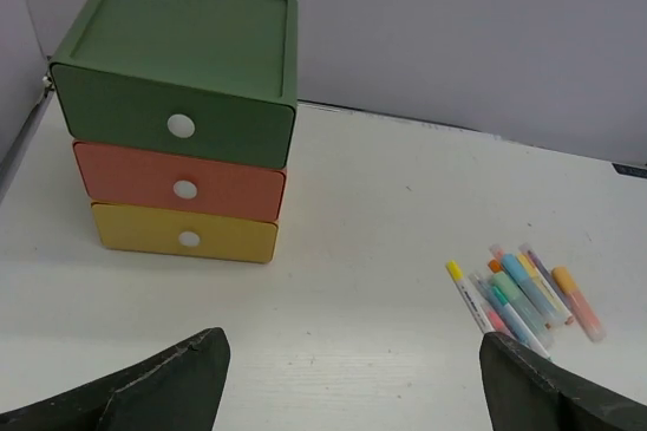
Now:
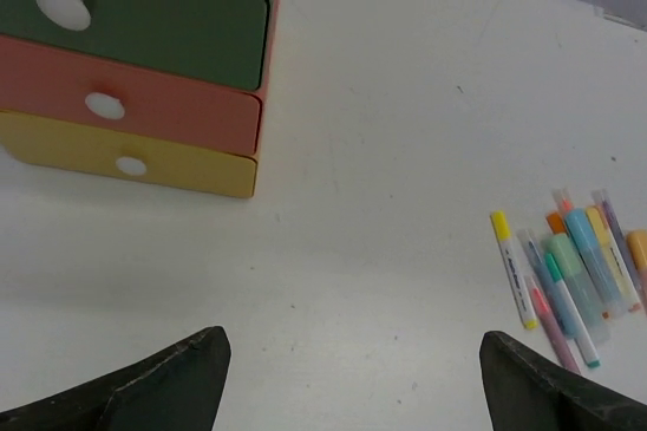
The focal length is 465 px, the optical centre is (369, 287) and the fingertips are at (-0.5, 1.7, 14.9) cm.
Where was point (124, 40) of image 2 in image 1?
[209, 142]
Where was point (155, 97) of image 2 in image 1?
[218, 180]
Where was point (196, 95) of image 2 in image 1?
[244, 175]
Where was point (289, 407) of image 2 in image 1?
[314, 404]
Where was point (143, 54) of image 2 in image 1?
[217, 151]
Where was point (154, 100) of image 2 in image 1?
[216, 183]
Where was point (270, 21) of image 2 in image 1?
[294, 123]
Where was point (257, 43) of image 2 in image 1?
[286, 135]
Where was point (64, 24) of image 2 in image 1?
[180, 133]
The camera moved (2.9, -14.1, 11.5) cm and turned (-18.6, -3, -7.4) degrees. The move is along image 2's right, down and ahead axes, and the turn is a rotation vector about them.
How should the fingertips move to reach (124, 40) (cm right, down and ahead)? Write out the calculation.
In image 1: (209, 142)
Lens distortion: small
Corrected for the turn = (209, 142) rotated by (18.6, 3, 7.4) degrees = (243, -68)
Shift in x = 243 − 124 = 119 px
Pixels from centre = 243 − 369 = -126 px
Depth = (focal length × move right − pixels from centre × move ahead) ÷ shift = (465 × 2.9 − (-126) × 11.5) ÷ 119 = (1348.5 − (-1449)) ÷ 119 = 2797.5 ÷ 119 = 23.5 cm
Right of the camera ≈ -12.5 cm
Down from the camera ≈ -12.7 cm
From the fingertips = (right, down, depth) − fingertips = (-12.5, -12.7, 23.5) − (-0.5, 1.7, 14.9) = (-12.0, -14.4, 8.6) cm
Between the fingers? no
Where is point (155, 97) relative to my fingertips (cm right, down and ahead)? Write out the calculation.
In image 1: (218, 180)
Lens distortion: small
Corrected for the turn = (218, 180) rotated by (18.6, 3, 7.4) degrees = (252, -16)
Shift in y = -16 − 97 = -113 px
Pixels from centre = -16 − 287 = -303 px
Depth = (focal length × move down − pixels from centre × move ahead) ÷ shift = (465 × (-14.1) − (-303) × 11.5) ÷ (-113) = (-6556.5 − (-3484.5)) ÷ (-113) = -3072 ÷ (-113) = 27.2 cm
Right of the camera ≈ -12.7 cm
Down from the camera ≈ -11.3 cm
From the fingertips = (right, down, depth) − fingertips = (-12.7, -11.3, 27.2) − (-0.5, 1.7, 14.9) = (-12.2, -13.0, 12.3) cm
Between the fingers? no
